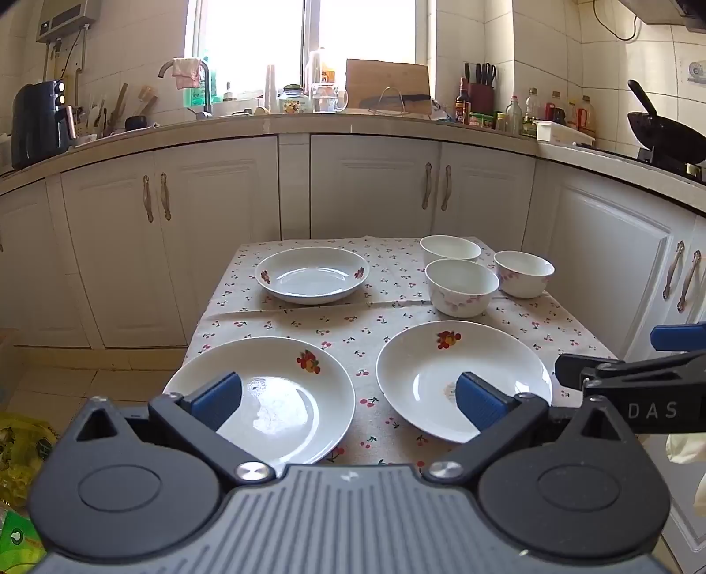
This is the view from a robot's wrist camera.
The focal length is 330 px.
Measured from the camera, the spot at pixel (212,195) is 84.7 cm away.
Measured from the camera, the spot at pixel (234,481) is 5.7 cm away.
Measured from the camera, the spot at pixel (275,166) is 84.0 cm away.
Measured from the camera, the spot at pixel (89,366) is 102.6 cm away.
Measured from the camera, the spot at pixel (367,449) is 26.2 cm away.
